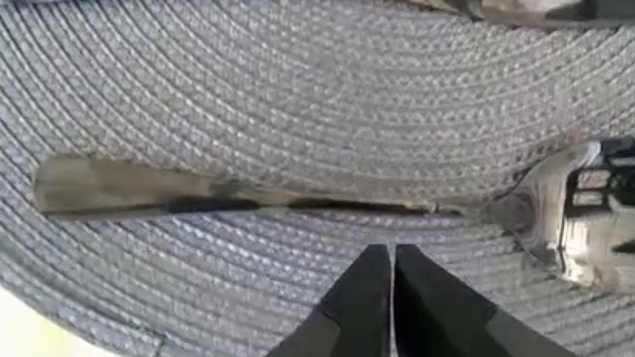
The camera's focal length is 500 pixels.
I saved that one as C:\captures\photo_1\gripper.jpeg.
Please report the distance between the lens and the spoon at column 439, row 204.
5.6 in.
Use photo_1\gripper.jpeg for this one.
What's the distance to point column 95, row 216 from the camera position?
5.6 in.
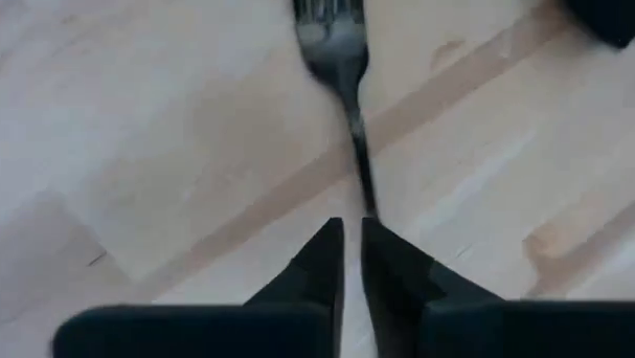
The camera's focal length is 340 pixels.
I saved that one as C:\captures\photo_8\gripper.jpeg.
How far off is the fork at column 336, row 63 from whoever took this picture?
4.9 in.
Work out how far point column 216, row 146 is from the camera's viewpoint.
4.8 in.
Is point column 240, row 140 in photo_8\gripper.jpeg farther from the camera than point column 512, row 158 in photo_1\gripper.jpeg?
No.
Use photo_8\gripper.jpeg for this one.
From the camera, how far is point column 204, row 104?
4.7 in.
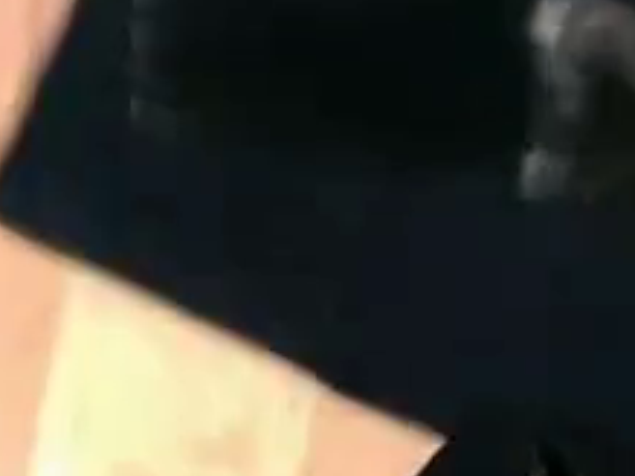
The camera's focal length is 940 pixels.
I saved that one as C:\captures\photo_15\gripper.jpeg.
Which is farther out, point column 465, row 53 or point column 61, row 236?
Point column 61, row 236.
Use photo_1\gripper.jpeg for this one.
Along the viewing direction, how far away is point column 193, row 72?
5.7 in.
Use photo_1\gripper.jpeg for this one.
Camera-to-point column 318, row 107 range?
5.6 in.
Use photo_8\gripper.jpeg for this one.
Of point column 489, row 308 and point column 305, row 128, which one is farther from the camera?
Point column 305, row 128.
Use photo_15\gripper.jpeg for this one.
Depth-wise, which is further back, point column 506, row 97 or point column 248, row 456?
Point column 248, row 456.
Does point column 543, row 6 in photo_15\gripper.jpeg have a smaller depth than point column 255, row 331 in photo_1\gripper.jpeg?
Yes.
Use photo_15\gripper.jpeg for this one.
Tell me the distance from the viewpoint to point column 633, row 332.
5.1 in.
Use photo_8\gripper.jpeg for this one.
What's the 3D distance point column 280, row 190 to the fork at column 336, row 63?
2.1 in.
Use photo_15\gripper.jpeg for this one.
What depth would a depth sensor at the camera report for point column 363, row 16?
5.1 in.
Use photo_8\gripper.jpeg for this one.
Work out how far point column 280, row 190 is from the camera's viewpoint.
5.1 in.
